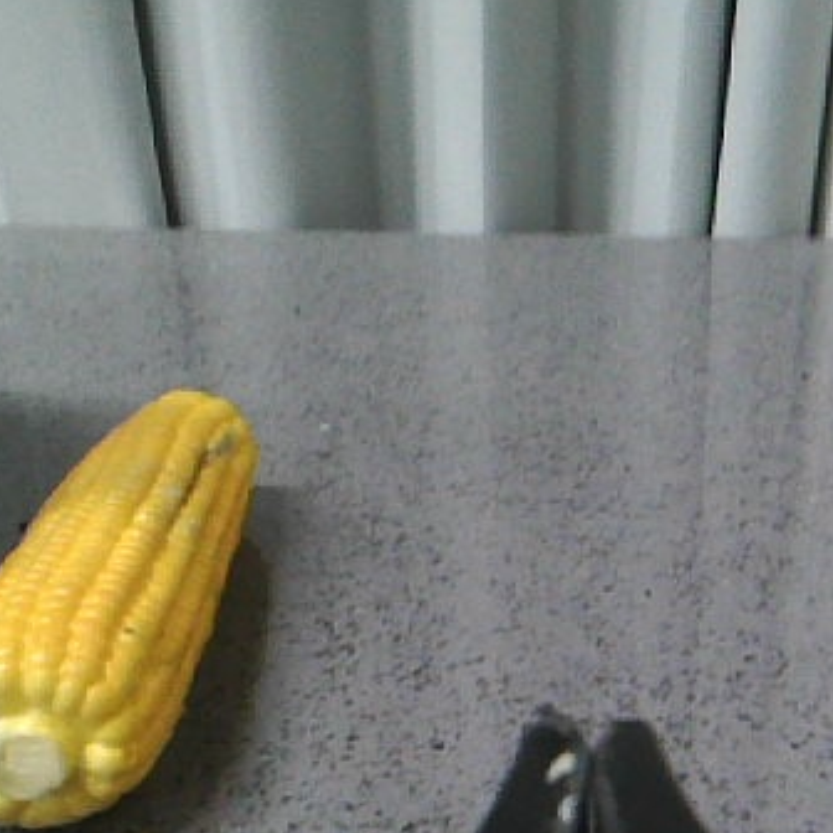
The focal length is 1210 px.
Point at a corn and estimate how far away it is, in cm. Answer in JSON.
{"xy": [63, 678], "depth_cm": 23.7}
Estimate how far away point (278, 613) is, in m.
0.334
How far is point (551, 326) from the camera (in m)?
0.538
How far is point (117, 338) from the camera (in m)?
0.508
